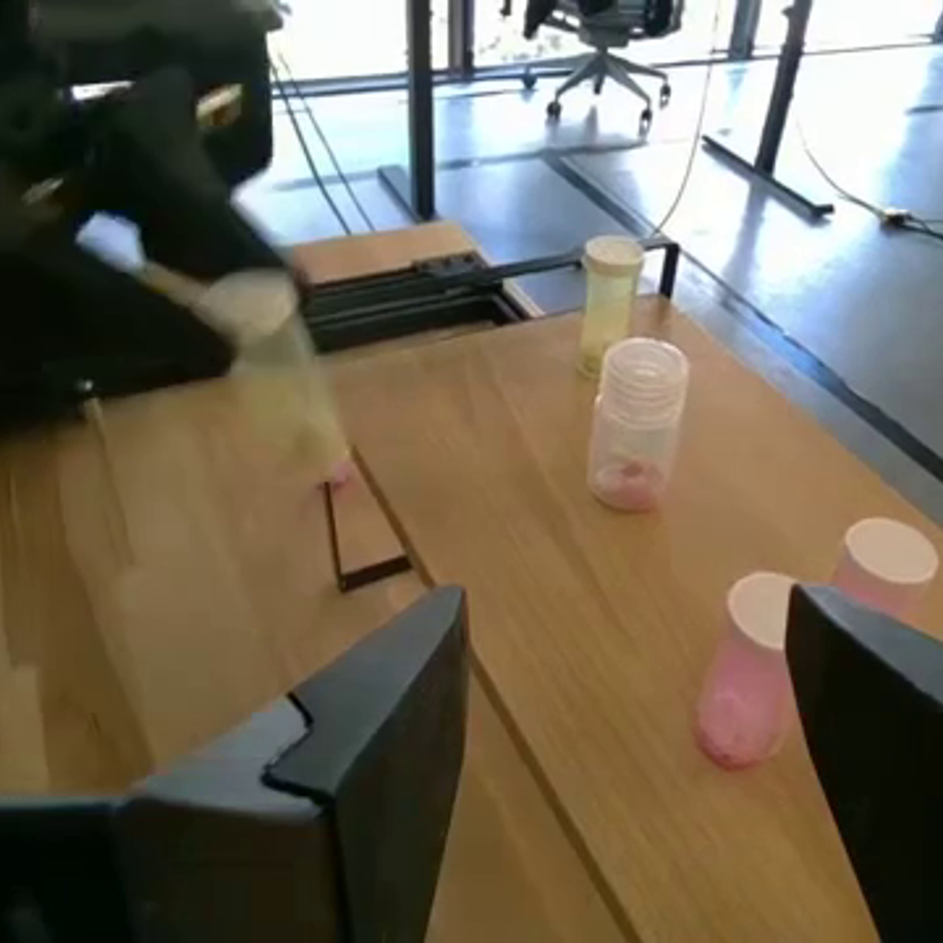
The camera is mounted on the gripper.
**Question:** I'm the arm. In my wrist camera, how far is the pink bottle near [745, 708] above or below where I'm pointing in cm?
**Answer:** Approximately 9.3 centimetres down.

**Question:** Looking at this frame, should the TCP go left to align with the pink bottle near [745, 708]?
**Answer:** No.

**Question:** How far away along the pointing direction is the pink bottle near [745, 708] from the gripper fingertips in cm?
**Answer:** 10.9 centimetres or so.

